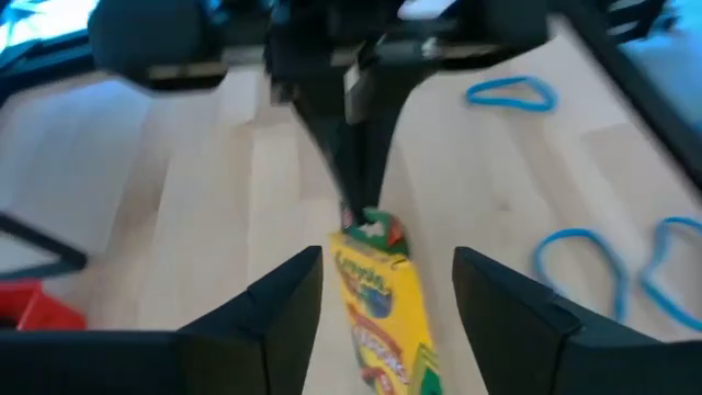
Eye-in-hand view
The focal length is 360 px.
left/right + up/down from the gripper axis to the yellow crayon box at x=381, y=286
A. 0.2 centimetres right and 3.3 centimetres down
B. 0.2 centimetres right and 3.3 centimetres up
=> A
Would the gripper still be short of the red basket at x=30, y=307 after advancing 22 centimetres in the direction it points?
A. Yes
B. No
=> B
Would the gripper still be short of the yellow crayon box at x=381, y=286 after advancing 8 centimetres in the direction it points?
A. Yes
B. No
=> B
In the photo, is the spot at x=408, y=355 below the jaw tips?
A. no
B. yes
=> B
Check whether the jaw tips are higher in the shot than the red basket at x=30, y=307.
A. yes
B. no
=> A
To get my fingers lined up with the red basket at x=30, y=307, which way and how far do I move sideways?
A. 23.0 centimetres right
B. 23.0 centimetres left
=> B
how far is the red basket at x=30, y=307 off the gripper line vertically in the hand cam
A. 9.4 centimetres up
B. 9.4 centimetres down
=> B
